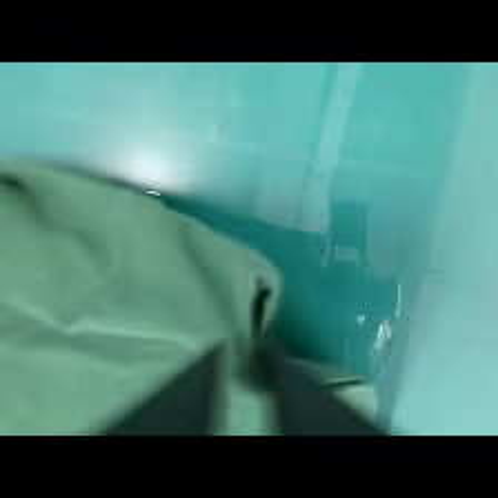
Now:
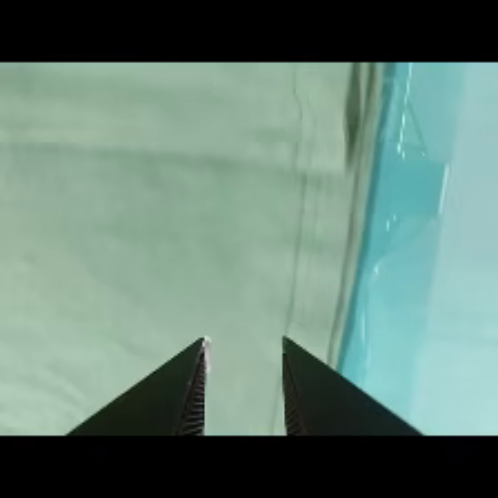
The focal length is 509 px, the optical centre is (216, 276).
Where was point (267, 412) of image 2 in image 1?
out of view
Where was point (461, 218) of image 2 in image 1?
out of view
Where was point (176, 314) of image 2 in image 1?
out of view
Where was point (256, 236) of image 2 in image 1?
out of view
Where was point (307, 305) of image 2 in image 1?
out of view
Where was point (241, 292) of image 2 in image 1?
out of view
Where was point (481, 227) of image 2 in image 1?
out of view
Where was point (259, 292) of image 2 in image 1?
out of view
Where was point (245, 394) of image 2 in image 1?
out of view
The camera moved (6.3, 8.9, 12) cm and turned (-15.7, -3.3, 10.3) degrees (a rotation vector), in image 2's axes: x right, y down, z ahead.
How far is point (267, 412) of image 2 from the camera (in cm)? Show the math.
Match in image 1: out of view, so can't triangulate
Estimated depth ≈ 31.4 cm
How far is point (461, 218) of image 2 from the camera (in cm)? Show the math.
Match in image 1: out of view, so can't triangulate
Estimated depth ≈ 24.7 cm
